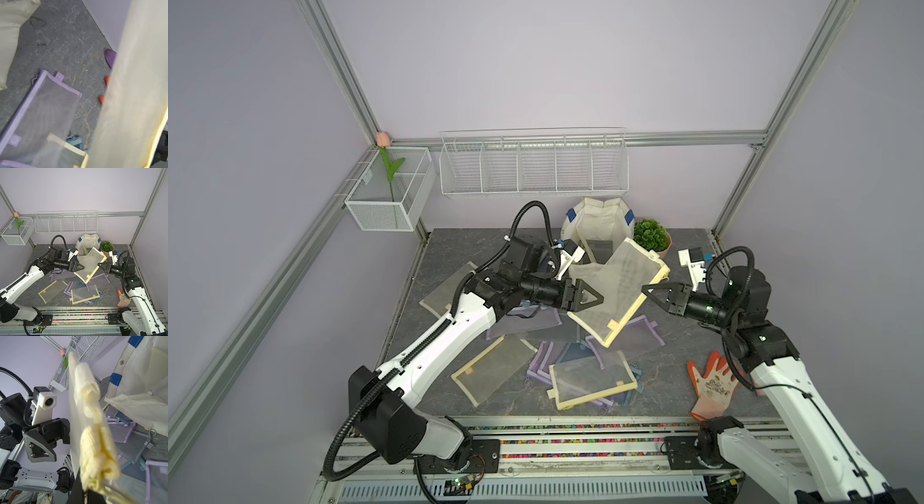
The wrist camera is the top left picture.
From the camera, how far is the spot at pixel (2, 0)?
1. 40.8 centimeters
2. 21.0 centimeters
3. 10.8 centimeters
2
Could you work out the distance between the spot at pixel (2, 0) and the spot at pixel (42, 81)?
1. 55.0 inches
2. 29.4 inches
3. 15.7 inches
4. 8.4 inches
4
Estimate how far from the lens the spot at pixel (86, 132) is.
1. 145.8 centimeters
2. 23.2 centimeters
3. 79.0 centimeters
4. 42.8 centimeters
4
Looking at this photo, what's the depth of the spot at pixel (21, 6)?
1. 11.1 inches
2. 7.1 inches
2
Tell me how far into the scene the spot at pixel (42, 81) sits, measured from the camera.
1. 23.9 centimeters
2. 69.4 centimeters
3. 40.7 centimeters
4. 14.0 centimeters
3
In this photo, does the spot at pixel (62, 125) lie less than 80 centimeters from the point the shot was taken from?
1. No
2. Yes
2
